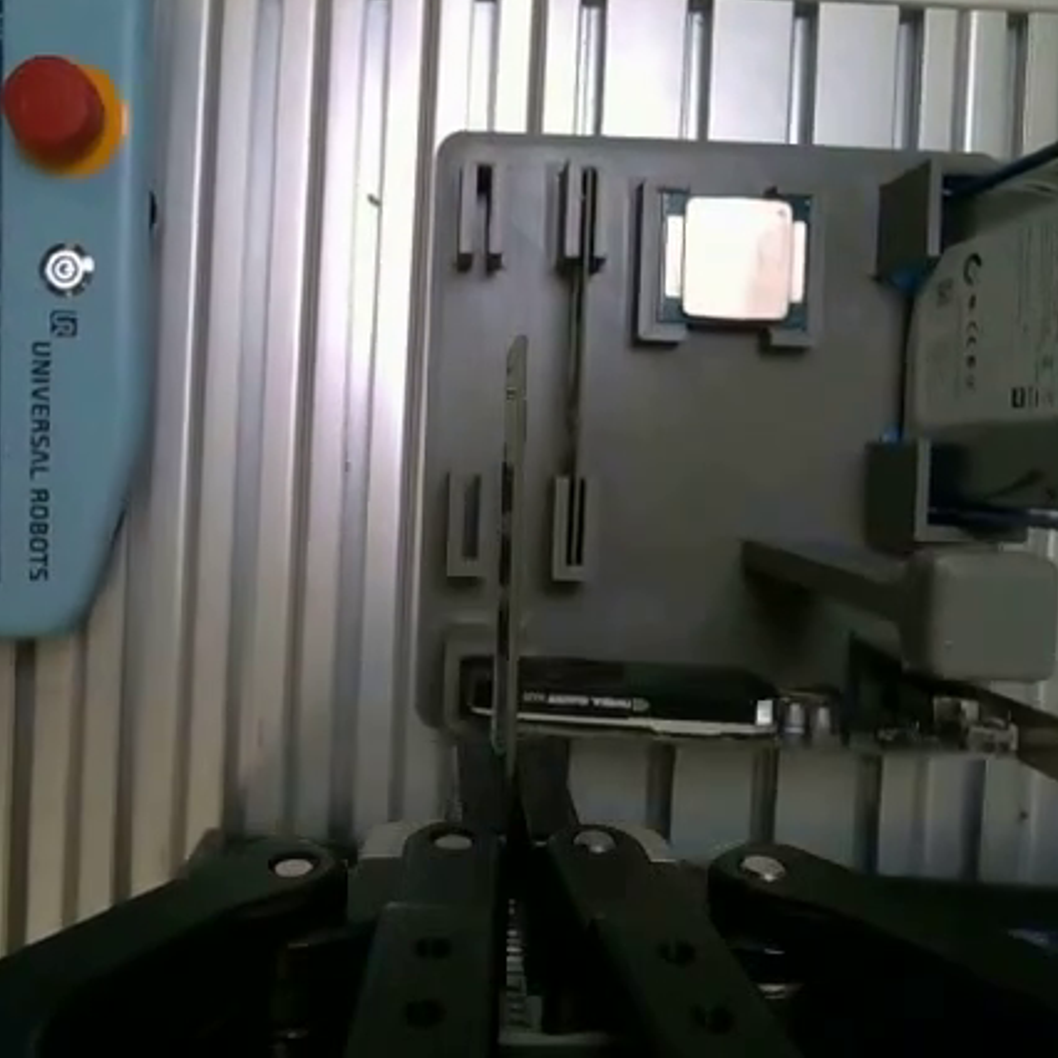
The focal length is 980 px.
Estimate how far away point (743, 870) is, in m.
0.101
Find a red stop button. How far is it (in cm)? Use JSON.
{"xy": [55, 113], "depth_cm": 30.1}
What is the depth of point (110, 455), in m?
0.324
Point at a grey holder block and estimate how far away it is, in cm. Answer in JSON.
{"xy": [969, 609], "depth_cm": 21.8}
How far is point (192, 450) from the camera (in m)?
0.366
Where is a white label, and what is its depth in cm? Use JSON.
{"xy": [1031, 314], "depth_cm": 27.8}
